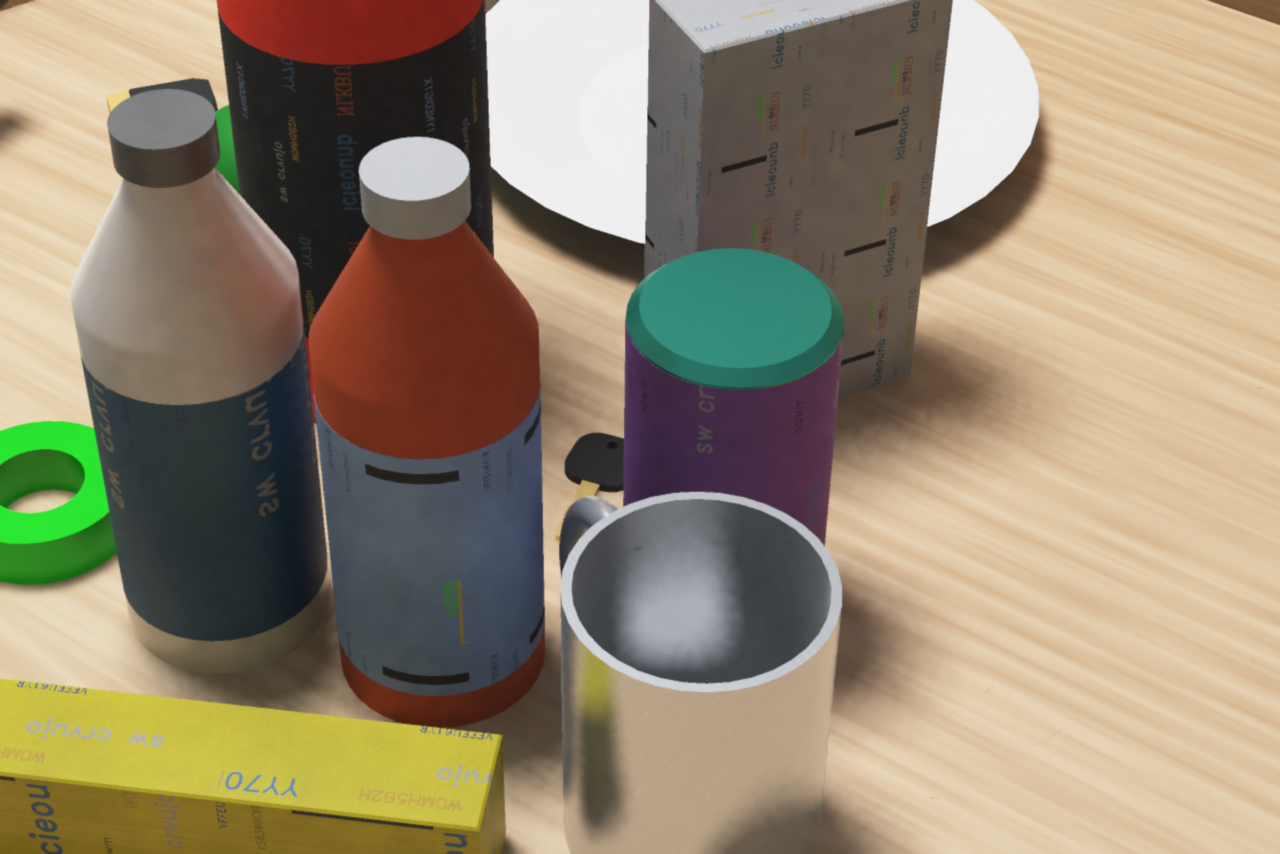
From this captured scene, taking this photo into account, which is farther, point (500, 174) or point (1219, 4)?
point (1219, 4)

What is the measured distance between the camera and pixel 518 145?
3.171 feet

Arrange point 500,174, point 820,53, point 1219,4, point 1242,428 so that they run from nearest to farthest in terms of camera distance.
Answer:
point 820,53
point 1242,428
point 500,174
point 1219,4

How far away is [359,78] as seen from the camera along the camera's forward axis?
75.8 cm

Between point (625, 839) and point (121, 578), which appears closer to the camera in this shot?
point (625, 839)

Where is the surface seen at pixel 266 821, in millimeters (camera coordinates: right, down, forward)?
(-105, 111, 674)

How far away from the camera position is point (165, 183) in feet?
2.177

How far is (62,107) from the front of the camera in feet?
3.315

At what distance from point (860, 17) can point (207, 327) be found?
23.5cm

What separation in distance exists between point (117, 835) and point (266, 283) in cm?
16.5

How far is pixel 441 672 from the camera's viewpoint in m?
0.735

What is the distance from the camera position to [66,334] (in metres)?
0.896

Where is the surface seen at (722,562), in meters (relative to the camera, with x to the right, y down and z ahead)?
(0.024, 0.040, 0.702)

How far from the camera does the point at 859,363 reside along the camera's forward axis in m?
0.866

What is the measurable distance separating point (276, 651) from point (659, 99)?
21.9 cm

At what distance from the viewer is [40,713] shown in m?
0.693

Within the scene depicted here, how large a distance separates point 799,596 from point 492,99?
36.7cm

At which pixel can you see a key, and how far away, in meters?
(595, 466), 0.840 meters
